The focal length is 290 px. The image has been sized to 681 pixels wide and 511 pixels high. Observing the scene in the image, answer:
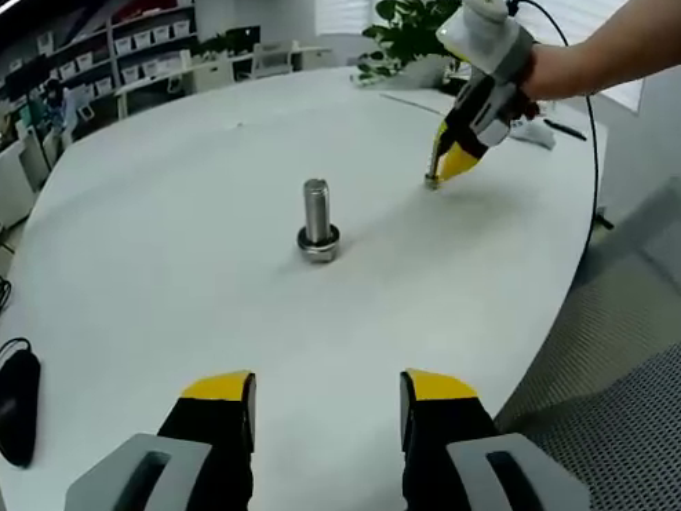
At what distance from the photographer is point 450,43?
0.20 meters

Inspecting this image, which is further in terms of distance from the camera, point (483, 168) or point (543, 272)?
point (483, 168)

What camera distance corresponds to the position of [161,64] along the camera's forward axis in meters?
2.23

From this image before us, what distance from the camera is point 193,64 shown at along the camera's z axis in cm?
246.4

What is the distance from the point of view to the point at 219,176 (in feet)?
1.18

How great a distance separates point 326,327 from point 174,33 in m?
5.55

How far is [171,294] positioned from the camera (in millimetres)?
217

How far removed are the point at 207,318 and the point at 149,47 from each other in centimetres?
549.0

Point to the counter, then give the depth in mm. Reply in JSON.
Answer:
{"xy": [184, 270], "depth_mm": 237}

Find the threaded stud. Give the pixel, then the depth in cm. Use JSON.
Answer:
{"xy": [317, 216], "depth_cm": 22.2}

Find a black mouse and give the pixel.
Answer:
[14, 402]

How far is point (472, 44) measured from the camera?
184 millimetres

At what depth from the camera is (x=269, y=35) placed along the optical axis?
3930 millimetres

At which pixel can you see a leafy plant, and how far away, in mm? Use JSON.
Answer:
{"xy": [405, 30], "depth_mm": 723}

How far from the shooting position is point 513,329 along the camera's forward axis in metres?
0.20

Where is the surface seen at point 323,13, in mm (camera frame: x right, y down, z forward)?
(-181, -3318, 2978)

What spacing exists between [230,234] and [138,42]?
545.6 centimetres

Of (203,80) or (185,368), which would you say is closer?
(185,368)

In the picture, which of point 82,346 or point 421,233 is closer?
point 82,346

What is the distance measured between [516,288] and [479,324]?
60 mm

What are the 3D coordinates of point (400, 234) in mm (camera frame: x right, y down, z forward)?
(57, -19, 274)
